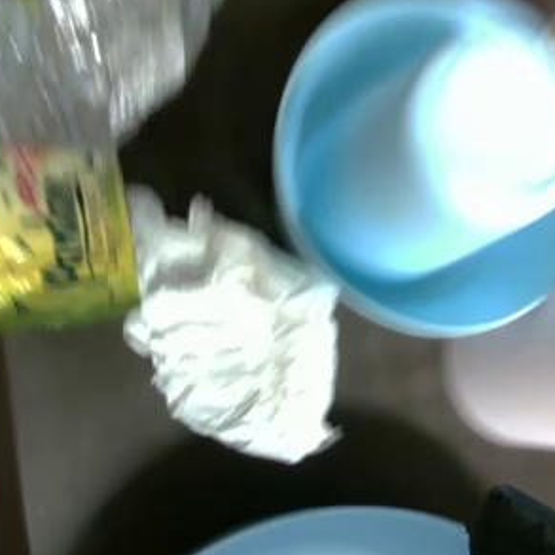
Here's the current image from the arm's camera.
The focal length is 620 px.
Q: To stop the white tissue from being pushed sideways into the yellow-green wrapper, which side of the white tissue should a stopper go on, left or right, as the camera sees it?
A: left
Q: Which way should the camera pan to bring the yellow-green wrapper to the centre of the view, left or right?
A: left
Q: For someone looking through this camera's viewfinder, is the light-blue bowl at [389, 27] on their left or right?
A: right
